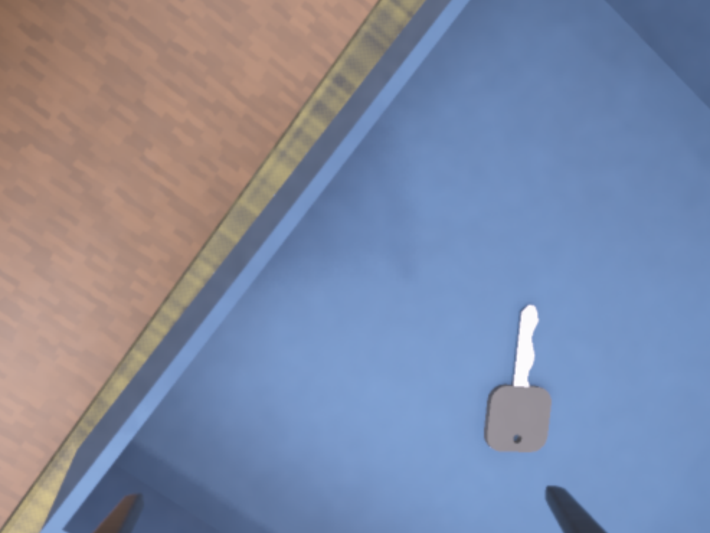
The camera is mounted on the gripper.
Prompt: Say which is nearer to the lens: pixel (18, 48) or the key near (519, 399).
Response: the key near (519, 399)

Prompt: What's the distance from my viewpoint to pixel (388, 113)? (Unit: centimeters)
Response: 26.1 centimeters

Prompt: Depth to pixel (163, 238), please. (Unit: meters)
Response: 0.865 meters

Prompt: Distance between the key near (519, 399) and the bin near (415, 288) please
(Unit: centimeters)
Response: 6.5 centimeters

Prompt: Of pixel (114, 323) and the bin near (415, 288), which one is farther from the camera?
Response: pixel (114, 323)

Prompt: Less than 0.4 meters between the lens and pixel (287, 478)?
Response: yes

